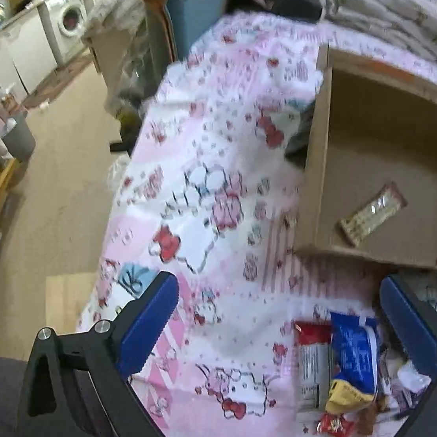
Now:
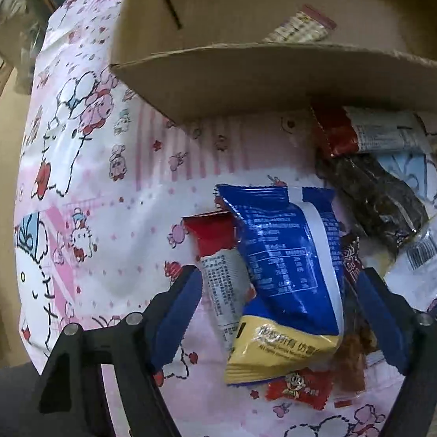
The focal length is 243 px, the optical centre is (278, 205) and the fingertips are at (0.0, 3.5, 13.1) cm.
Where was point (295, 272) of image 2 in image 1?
[362, 362]
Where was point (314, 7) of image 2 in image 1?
[397, 185]
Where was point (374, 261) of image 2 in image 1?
[393, 362]
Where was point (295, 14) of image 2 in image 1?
[385, 191]
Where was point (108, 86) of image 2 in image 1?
[236, 192]
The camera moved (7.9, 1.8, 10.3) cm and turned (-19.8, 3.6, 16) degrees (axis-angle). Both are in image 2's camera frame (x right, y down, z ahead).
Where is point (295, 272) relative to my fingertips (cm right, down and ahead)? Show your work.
Match in image 1: (362, 362)
Lens distortion: too large to triangulate
Depth by eye ≈ 10.4 cm
Right of the camera ≈ 0.8 cm
Down from the camera ≈ 3.0 cm
Offset = (right, down, depth) - fingertips = (0.8, 3.0, 10.4) - (0.0, 3.5, 13.1) = (0.8, -0.5, -2.7) cm
If I closed now, would that point be between the fingertips? maybe
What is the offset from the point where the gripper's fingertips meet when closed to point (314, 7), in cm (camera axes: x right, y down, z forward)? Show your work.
Match in image 1: (397, 185)
Lens distortion: too large to triangulate
Depth by eye ≈ 17.0 cm
Right of the camera ≈ 3.4 cm
Down from the camera ≈ -18.6 cm
Offset = (right, down, depth) - fingertips = (3.4, -18.6, 17.0) - (0.0, 3.5, 13.1) = (3.4, -22.1, 3.9) cm
If I closed now, would that point be between the fingertips? no
